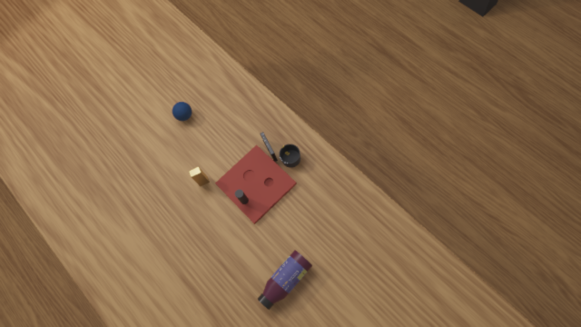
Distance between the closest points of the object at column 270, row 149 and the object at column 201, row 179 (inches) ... 5.5 in
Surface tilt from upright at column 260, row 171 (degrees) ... 90°
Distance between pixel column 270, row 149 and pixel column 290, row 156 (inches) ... 2.1 in
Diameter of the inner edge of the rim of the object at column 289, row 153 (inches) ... 1.6 in
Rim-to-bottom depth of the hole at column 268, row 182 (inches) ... 0.3 in
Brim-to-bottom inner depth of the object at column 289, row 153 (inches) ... 1.0 in
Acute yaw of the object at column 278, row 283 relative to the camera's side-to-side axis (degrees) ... 48°
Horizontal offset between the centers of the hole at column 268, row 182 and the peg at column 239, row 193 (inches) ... 2.4 in
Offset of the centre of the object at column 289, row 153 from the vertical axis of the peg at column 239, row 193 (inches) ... 5.1 in
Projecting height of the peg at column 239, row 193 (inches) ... 1.9 in
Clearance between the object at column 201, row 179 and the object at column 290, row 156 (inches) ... 6.1 in
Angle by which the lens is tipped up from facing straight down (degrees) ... 22°
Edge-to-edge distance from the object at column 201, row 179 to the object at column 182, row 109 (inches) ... 5.4 in
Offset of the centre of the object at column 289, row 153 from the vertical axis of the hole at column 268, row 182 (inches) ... 2.7 in
